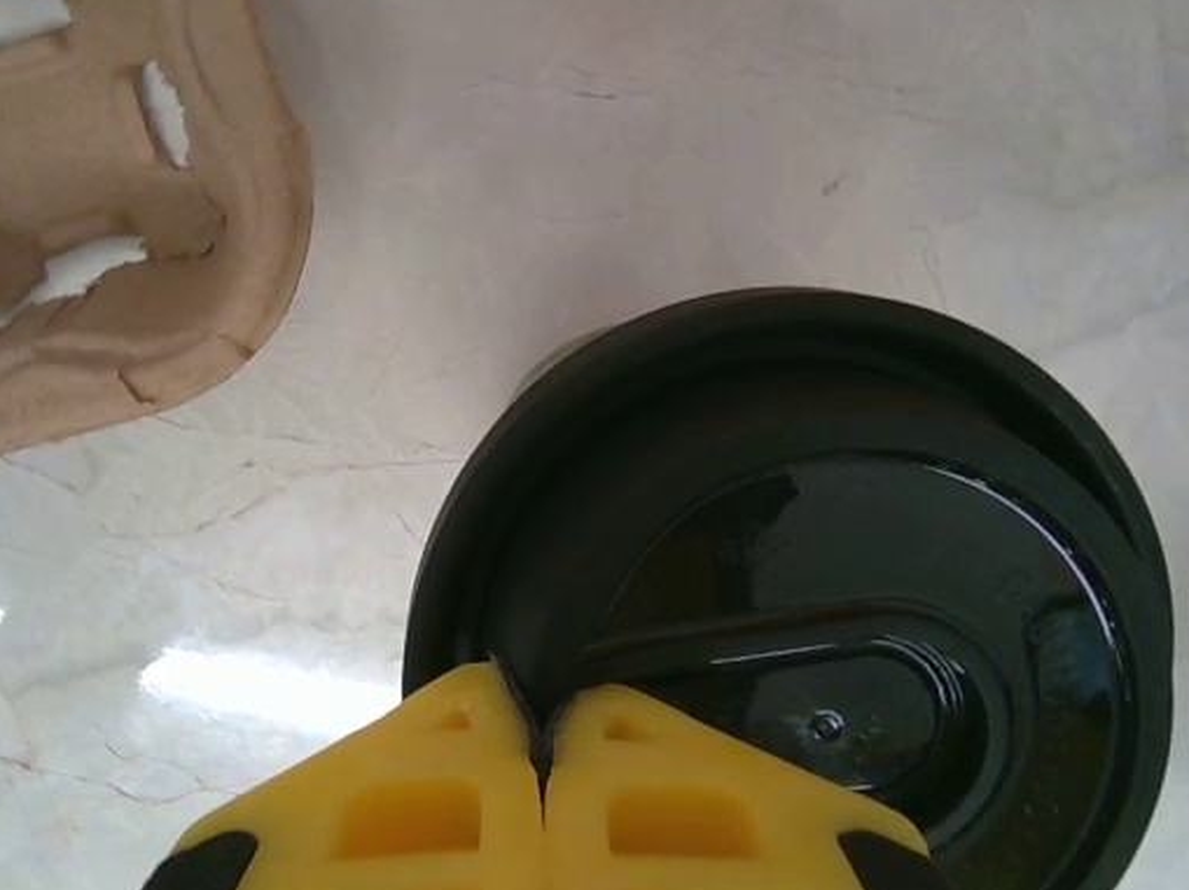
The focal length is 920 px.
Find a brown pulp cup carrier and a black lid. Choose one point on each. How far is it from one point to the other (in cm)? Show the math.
Brown pulp cup carrier: at (57, 160), depth ≈ 18.9 cm
Black lid: at (811, 517), depth ≈ 8.7 cm
Difference in the image plane ≈ 13.9 cm
Depth difference = 18.9 - 8.7 = 10.2 cm
Straight-line distance = √(difference in the image plane² + depth difference²) = √(13.9² + 10.2²) = 17.2 cm
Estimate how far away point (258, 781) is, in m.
0.216
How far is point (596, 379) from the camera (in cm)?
9.1
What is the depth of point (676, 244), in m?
0.204
